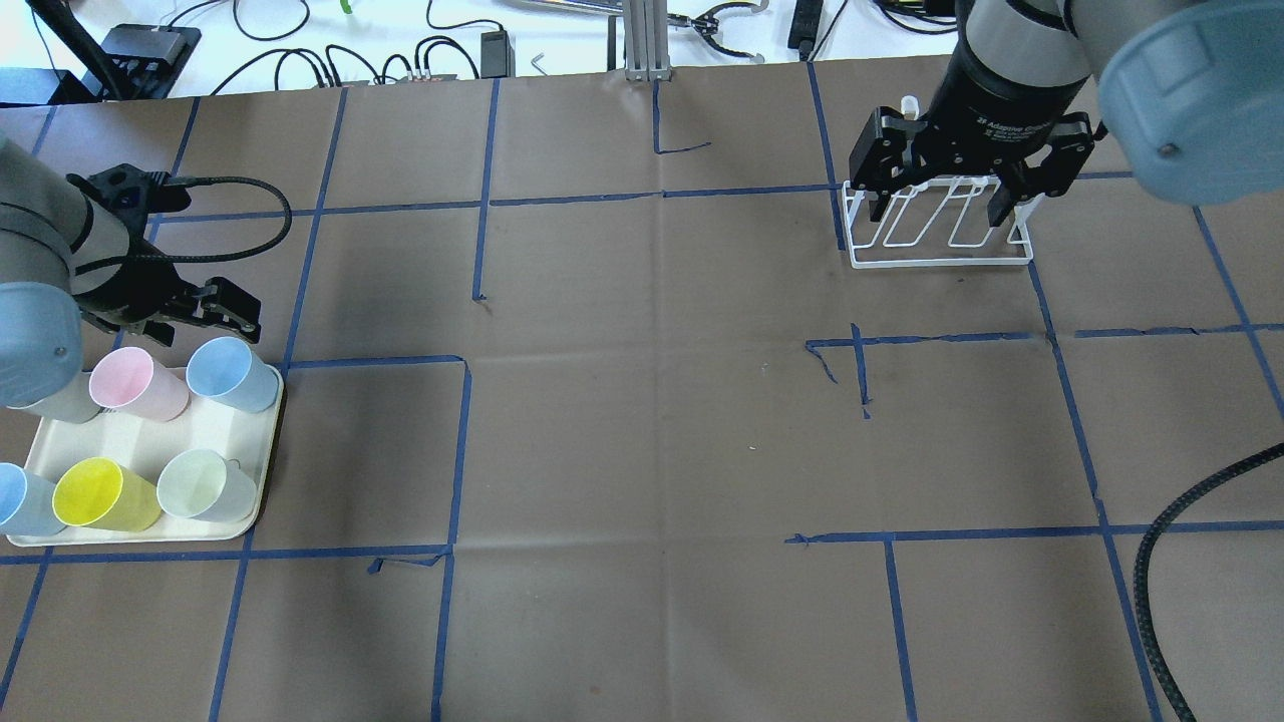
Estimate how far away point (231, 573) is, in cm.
80.0
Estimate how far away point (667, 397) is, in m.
0.86
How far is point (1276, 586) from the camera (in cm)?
73.7
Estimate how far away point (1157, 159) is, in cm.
26.1
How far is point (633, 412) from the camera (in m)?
0.86
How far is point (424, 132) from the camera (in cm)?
105.3
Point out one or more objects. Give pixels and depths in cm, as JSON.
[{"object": "aluminium frame post", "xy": [646, 56], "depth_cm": 102.9}, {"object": "pink plastic cup", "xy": [125, 378], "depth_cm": 85.9}, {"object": "black braided cable", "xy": [1216, 479], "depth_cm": 33.9}, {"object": "yellow plastic cup", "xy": [93, 490], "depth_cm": 80.1}, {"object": "white wire cup rack", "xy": [939, 223], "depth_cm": 93.5}]
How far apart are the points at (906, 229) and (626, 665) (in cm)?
65.0
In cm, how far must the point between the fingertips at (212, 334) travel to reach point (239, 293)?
10.3
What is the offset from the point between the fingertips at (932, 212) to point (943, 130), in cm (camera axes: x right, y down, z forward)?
-3.9, -2.8, -11.3
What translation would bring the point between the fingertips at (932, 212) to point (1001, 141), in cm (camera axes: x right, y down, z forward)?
-1.3, -1.4, -13.4
